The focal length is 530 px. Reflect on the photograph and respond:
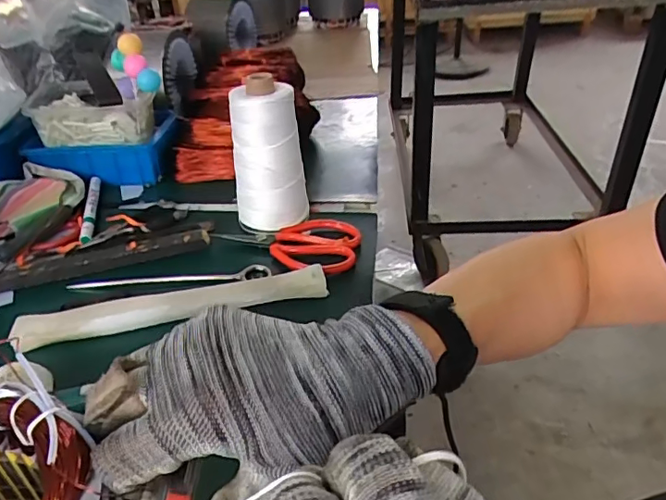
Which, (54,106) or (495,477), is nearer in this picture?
(54,106)

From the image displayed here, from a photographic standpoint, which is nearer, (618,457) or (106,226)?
(106,226)

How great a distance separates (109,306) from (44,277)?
11.2cm

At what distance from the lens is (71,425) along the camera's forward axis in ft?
0.674

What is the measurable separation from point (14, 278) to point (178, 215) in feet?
0.645

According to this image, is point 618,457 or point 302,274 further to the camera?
point 618,457

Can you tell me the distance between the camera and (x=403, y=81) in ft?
8.649

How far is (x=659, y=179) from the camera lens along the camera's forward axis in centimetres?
215.2

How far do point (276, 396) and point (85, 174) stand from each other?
60.3 centimetres

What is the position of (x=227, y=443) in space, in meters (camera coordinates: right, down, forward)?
(-0.040, 0.073, 0.199)

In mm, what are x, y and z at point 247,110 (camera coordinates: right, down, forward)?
(-89, -145, 543)

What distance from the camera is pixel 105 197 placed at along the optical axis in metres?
0.707

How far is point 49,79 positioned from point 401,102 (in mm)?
1835

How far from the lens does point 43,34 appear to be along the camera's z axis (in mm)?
678

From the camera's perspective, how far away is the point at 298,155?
588 mm

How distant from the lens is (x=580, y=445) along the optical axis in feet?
3.977

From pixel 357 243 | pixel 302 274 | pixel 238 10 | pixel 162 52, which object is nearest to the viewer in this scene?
pixel 302 274

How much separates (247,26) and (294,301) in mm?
826

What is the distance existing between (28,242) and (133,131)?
199mm

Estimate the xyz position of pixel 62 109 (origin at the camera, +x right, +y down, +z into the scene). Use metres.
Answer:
(-0.363, -0.188, 0.683)

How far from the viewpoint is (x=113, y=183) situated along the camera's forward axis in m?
0.711

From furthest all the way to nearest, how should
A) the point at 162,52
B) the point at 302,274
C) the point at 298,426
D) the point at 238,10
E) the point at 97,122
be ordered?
the point at 238,10 → the point at 162,52 → the point at 97,122 → the point at 302,274 → the point at 298,426

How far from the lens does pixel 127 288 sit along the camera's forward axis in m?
0.528
